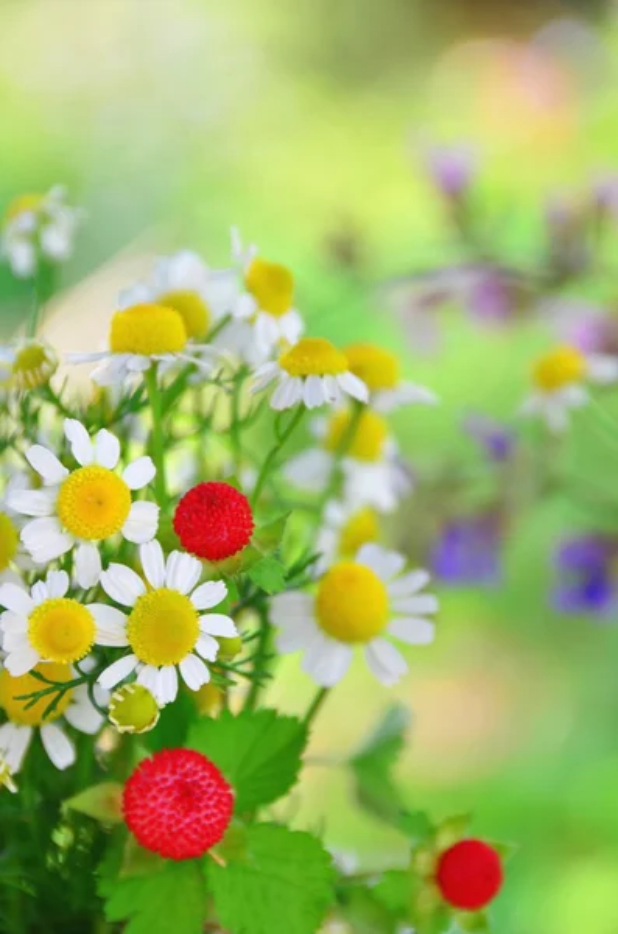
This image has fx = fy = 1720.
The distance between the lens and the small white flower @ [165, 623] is 19.5 cm.
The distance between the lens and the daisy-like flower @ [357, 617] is 22.9 cm.
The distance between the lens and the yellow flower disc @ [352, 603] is 22.8 cm.
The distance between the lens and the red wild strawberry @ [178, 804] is 19.9 cm.
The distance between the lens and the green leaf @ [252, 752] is 21.7 cm.
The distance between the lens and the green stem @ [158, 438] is 21.5 cm.
